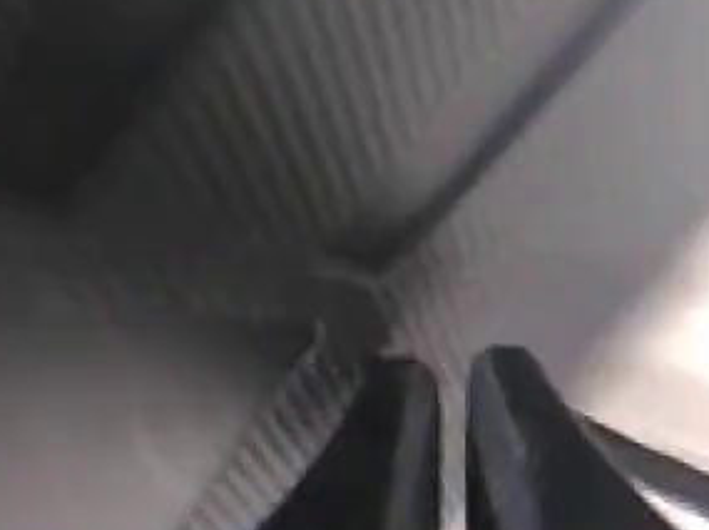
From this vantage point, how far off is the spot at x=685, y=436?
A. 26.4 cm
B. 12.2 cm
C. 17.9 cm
C. 17.9 cm
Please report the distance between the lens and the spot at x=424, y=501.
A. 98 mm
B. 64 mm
A. 98 mm
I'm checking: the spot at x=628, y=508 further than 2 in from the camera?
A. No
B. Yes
B. Yes
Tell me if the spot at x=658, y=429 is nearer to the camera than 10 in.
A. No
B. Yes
B. Yes
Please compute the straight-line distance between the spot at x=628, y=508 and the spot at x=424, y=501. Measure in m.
0.018 m
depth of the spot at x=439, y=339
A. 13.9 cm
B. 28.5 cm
A. 13.9 cm
